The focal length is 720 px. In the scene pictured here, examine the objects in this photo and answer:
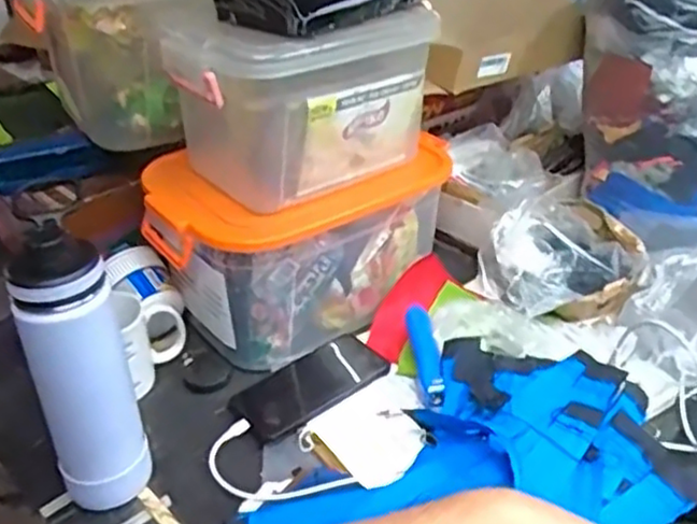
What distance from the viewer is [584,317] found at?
0.825 metres

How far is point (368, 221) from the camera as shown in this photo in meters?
0.786

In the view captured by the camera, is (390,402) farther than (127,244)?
No

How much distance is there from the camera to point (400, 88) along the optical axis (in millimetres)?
763

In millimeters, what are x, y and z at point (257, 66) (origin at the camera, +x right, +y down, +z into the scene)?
(-83, -180, 651)

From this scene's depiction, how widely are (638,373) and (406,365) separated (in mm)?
246

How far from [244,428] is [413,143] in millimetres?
366

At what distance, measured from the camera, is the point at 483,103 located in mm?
1202

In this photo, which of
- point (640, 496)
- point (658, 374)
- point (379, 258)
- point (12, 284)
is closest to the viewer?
point (12, 284)

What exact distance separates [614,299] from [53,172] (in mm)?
678

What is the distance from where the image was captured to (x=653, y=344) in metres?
0.749

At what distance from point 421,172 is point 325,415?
286 millimetres

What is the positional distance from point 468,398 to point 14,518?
4.242 ft

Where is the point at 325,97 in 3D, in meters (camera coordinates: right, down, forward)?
(-0.023, -0.163, 0.700)

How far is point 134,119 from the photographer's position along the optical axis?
841 mm

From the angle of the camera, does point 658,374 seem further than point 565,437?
Yes

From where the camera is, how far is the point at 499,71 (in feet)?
3.027

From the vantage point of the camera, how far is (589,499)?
59.7 cm

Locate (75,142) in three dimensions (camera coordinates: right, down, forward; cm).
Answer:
(-32.5, -14.3, 86.5)

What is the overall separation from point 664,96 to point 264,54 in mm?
488

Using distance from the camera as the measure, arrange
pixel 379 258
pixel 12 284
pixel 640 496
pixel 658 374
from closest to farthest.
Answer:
pixel 12 284, pixel 640 496, pixel 658 374, pixel 379 258

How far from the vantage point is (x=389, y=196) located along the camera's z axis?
0.789m

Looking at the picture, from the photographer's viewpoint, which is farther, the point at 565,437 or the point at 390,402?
the point at 390,402
